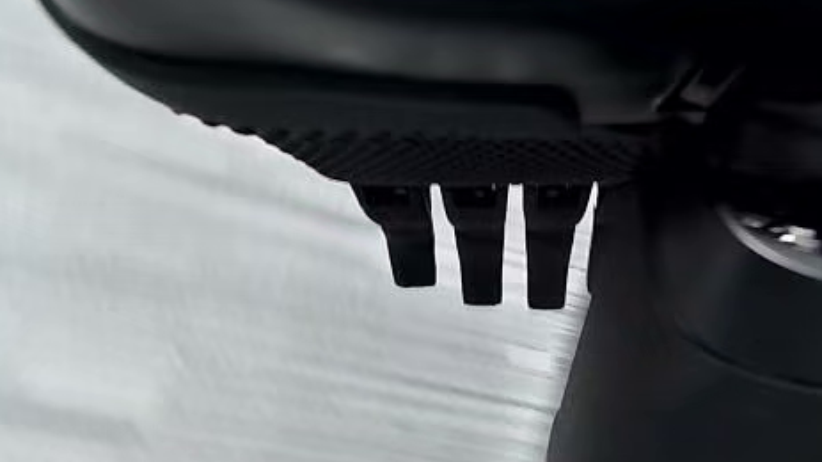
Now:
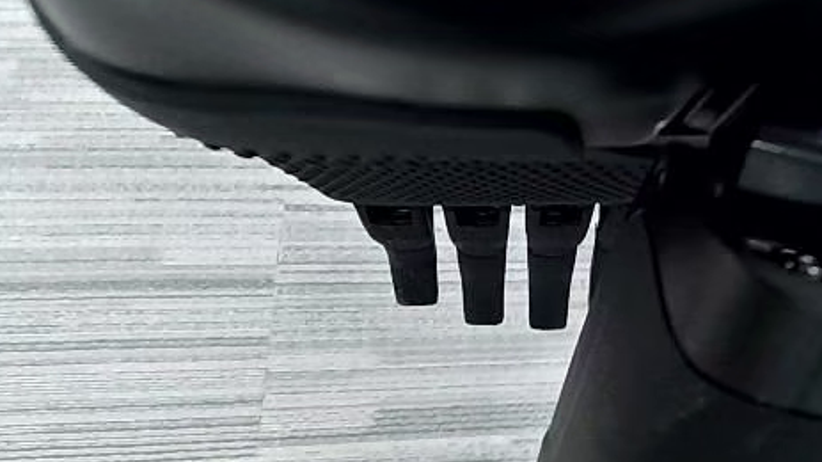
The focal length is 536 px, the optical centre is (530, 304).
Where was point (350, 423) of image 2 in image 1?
out of view
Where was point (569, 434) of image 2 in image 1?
on the gripper
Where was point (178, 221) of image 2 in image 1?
[33, 369]
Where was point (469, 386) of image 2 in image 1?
out of view
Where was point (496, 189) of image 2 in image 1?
on the gripper
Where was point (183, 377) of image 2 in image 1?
out of view
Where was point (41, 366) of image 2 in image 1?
out of view
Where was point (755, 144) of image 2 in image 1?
on the gripper
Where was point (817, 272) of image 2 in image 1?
on the gripper
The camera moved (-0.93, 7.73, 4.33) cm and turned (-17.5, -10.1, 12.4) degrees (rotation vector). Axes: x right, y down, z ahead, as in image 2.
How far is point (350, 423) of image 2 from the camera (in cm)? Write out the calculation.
Match in image 1: out of view, so can't triangulate
Estimated depth ≈ 53.5 cm
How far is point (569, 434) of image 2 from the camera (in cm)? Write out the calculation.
Match in image 1: it moves with the camera, so can't triangulate
Estimated depth ≈ 7.7 cm
